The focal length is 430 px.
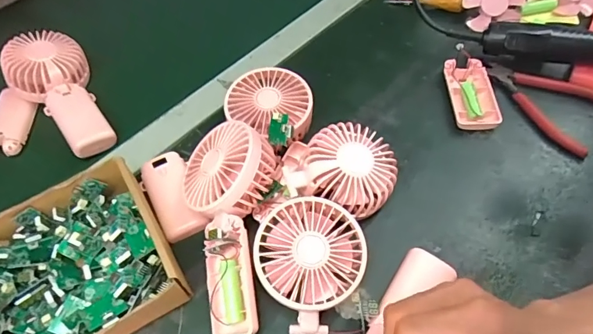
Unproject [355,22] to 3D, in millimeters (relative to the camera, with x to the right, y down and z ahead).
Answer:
(73, -180, 533)

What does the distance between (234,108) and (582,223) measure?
0.344 m

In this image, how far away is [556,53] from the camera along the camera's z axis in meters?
0.461

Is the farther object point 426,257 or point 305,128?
point 305,128

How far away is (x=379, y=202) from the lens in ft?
1.266

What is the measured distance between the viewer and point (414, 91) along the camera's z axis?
49.1 centimetres

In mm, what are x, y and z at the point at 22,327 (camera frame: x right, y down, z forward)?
(-220, 129, 343)

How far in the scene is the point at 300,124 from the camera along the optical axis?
0.415 m

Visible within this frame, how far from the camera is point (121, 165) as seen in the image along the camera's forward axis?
1.265 feet

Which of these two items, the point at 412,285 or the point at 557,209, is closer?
the point at 412,285

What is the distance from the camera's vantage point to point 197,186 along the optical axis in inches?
14.74

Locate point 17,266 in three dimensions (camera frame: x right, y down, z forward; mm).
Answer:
(-237, 84, 365)

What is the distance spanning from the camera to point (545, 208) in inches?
15.65

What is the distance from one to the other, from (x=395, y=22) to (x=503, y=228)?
296mm

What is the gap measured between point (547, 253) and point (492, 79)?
0.201m

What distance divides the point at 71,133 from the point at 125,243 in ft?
0.502

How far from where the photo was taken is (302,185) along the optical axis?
0.386 m

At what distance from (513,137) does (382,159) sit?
0.511 ft

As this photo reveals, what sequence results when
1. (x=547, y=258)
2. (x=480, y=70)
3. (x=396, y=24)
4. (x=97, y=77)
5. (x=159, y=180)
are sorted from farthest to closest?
(x=97, y=77) → (x=396, y=24) → (x=480, y=70) → (x=159, y=180) → (x=547, y=258)

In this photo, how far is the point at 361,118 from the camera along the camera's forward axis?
0.464 meters

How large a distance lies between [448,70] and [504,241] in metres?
0.201

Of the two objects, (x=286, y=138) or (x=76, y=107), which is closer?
(x=286, y=138)

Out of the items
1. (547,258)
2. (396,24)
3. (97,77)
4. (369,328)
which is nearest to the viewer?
(369,328)
